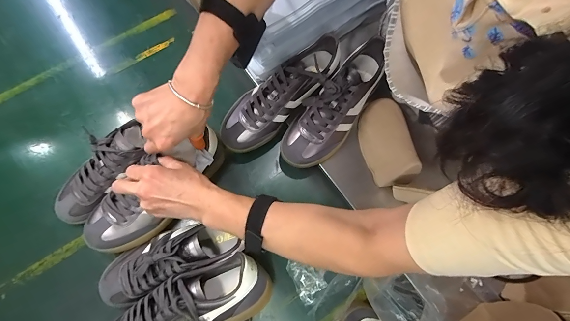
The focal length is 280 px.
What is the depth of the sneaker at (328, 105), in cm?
47.4
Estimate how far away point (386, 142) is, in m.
0.46
